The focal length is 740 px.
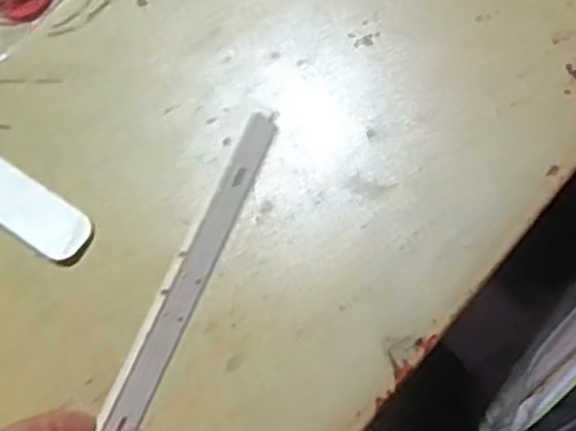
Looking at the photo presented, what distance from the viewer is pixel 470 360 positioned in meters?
1.026

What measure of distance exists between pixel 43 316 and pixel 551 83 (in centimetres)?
29.0

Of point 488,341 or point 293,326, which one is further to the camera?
point 488,341

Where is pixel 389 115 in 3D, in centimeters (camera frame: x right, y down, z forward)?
(5.4, -5.3, 38.8)

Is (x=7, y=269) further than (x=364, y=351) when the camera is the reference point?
Yes

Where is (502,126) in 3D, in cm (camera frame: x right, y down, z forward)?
(11.3, -4.7, 37.8)

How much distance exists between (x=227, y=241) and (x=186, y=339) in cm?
5.2

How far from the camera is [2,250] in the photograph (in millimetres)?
407

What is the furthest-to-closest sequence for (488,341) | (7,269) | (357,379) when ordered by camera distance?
(488,341) → (7,269) → (357,379)

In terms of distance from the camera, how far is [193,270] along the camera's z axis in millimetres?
385

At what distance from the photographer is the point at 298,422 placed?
365 millimetres

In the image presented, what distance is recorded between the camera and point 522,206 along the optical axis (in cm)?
36.7

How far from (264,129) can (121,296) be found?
112mm

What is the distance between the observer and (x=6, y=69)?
0.430 metres

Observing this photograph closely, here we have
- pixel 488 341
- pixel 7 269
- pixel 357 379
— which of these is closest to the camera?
pixel 357 379

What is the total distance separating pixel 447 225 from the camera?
14.66 inches

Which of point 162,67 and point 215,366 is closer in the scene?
point 215,366

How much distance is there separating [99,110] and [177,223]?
8.0cm

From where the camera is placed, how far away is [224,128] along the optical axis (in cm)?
40.2

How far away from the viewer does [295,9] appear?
411 millimetres

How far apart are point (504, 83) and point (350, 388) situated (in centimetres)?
17.6

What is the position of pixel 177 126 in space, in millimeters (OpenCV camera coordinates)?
(-59, -49, 409)

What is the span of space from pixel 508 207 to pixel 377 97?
0.090 meters
